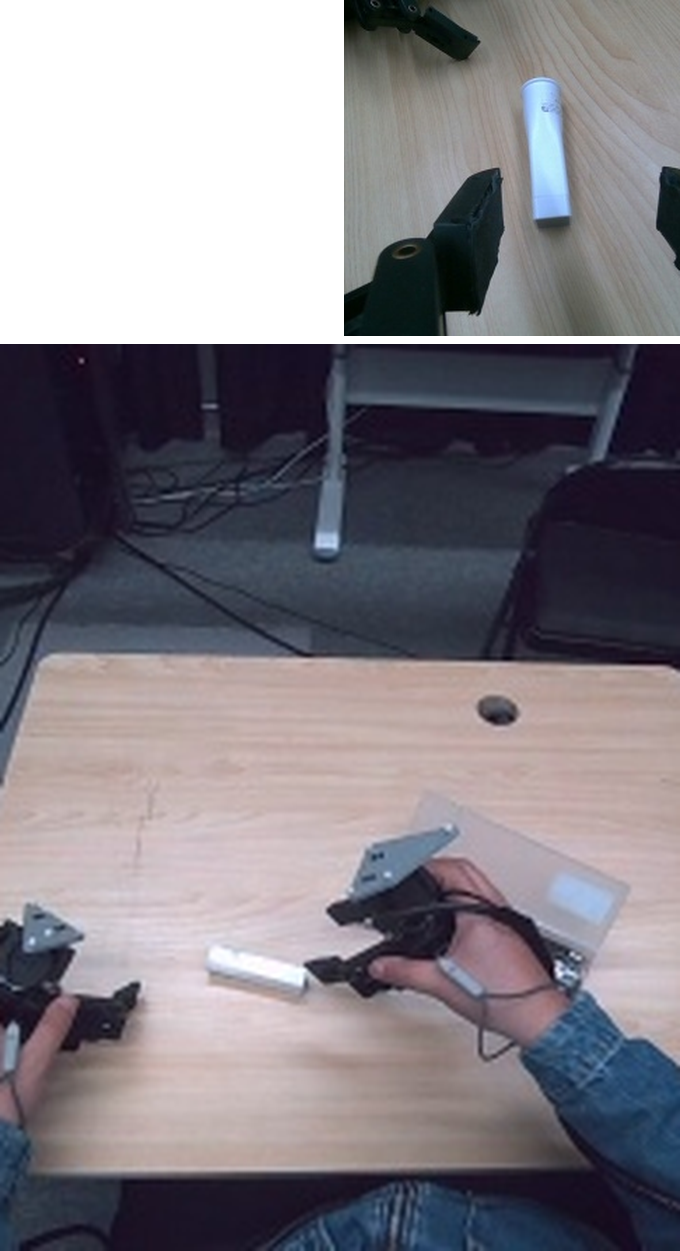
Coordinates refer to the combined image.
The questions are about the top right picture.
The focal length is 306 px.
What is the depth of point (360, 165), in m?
0.194
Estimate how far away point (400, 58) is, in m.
0.240
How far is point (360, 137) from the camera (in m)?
0.205
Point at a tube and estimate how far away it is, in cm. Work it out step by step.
Position in the image: (545, 148)
Opposite edges: (530, 153), (564, 150)
Apparent size = √((564 − 530)² + (153 − 150)²) = 34 px
Real size ≈ 1.9 cm
Depth = focal length × real size ÷ apparent size = 306 × 1.9 ÷ 34 = 17.1 cm
